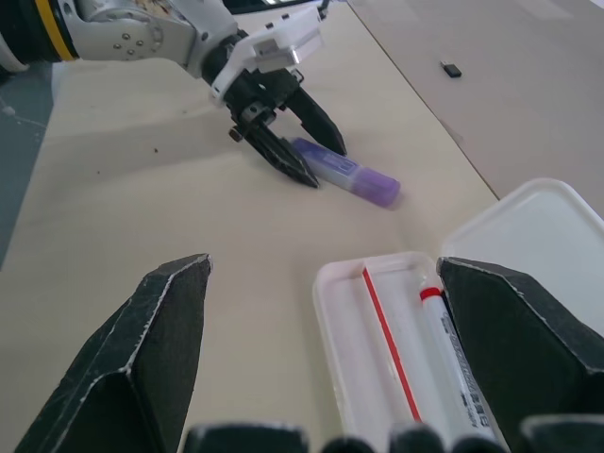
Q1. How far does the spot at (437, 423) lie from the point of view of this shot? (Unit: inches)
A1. 8

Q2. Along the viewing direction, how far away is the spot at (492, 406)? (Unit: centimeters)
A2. 8

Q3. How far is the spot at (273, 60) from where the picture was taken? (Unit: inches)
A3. 11

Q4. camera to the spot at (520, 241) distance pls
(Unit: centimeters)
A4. 23

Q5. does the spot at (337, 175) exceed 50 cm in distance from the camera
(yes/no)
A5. No

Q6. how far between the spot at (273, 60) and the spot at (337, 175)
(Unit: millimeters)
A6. 105

